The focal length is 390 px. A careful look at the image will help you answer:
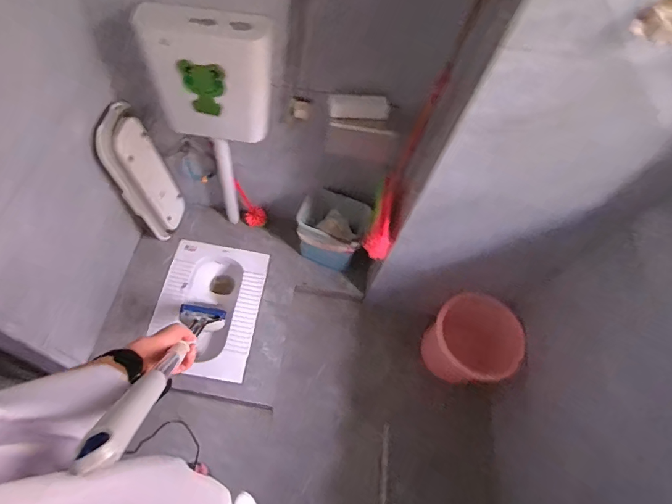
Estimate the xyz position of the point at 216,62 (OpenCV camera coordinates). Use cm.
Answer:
(-33.1, -52.1, 104.6)

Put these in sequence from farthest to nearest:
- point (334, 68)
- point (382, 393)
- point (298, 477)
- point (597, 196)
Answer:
point (382, 393) → point (298, 477) → point (334, 68) → point (597, 196)

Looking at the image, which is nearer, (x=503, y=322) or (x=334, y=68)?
(x=334, y=68)

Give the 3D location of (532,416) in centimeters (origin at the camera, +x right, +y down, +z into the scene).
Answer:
(58.9, 50.5, 128.0)

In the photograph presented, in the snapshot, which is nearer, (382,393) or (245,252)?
(382,393)

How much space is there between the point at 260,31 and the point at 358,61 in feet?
1.086

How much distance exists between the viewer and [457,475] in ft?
4.453

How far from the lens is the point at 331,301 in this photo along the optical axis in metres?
1.621

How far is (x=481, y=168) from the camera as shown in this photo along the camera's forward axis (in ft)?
3.912

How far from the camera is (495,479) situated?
4.223 feet

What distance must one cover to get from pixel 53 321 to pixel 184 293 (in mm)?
501

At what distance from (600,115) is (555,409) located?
2.631 feet

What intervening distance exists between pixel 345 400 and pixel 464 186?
88.3cm

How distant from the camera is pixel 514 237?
1284mm

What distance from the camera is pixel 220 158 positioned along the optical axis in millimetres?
1425

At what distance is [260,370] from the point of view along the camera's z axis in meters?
1.474

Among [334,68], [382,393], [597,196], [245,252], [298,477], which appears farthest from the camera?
[245,252]

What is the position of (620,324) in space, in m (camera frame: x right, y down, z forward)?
(0.707, 0.184, 1.084)

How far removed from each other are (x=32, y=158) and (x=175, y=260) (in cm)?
78.6

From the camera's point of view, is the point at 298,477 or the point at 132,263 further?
the point at 132,263

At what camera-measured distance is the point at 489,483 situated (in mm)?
1294

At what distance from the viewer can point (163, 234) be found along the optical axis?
1583mm

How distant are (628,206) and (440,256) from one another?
517mm
